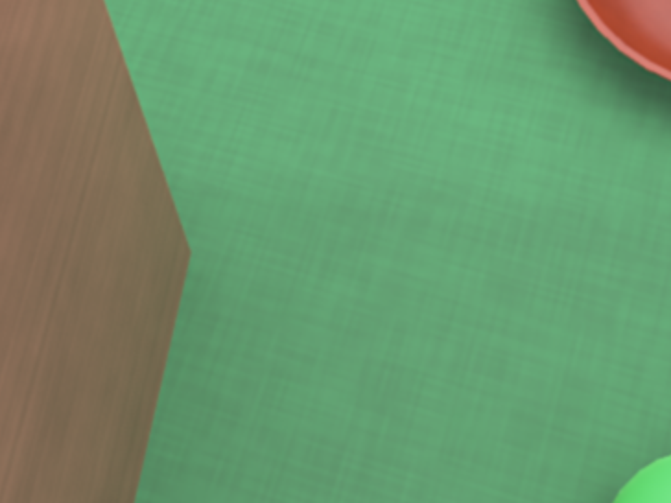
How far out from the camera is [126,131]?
362 millimetres

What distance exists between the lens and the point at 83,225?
13.12 inches

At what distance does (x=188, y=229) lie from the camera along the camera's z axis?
0.49m

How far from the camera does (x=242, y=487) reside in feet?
1.48

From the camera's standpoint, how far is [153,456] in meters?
0.46
